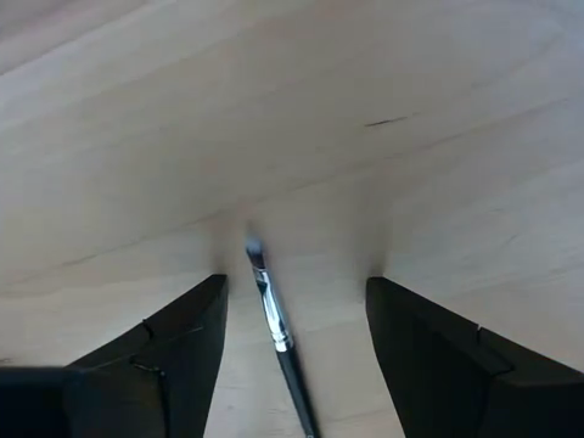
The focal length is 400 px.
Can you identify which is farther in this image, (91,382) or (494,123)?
(494,123)

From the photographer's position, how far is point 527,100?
7.8 cm

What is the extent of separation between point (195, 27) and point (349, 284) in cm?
6.5

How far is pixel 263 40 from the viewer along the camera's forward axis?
0.230 ft

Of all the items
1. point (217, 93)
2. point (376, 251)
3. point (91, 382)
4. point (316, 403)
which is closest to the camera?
point (91, 382)

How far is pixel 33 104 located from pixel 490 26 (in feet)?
0.277

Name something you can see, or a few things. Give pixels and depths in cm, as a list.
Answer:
- brush [275, 329]: 10.2 cm

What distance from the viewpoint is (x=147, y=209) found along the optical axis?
0.274 feet

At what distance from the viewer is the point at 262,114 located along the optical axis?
0.242 feet

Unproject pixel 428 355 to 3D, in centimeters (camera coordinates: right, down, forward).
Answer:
(2.6, 2.6, 7.6)

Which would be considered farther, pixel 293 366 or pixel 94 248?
pixel 293 366

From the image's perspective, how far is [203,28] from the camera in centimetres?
6.9

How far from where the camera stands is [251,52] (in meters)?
0.070

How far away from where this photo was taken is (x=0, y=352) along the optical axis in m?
0.108

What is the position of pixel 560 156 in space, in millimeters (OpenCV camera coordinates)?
(54, -13, 84)

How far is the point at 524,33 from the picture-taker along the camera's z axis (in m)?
0.072

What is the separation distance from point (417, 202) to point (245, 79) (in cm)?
4.5

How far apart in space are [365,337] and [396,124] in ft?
0.187
